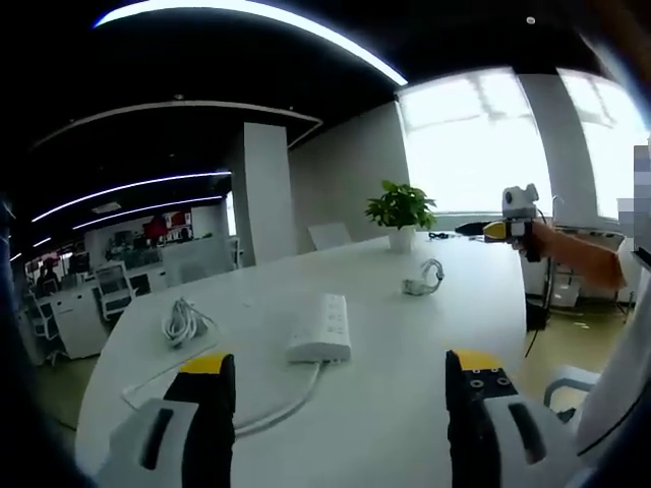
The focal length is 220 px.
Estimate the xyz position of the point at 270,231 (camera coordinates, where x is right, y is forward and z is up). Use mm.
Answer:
(-1063, 3308, 408)

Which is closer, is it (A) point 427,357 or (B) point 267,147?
(A) point 427,357

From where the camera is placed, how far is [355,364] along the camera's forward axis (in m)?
0.27

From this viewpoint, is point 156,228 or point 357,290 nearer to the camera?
point 357,290

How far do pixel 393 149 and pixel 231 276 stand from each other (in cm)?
268.9

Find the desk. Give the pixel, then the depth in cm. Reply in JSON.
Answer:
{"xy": [407, 346], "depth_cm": 29.7}

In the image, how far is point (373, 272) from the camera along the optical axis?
0.75m

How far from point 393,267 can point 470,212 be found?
6.485 feet

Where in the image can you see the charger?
(426, 278)

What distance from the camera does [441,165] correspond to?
2.27 metres

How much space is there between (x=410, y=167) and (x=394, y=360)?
2.81m

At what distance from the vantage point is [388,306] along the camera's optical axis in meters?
0.45

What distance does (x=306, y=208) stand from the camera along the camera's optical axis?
4337mm

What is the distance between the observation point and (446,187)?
2308 mm

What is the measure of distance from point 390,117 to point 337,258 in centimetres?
260.9

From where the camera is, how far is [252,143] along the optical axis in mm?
2908

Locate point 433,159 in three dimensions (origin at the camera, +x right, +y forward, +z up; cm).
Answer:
(122.6, 232.8, 123.6)

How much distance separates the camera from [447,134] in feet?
6.87

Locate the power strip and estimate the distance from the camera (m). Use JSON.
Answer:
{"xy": [321, 327], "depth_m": 0.326}

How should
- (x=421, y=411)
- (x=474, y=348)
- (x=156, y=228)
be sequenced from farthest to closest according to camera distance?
(x=156, y=228)
(x=474, y=348)
(x=421, y=411)
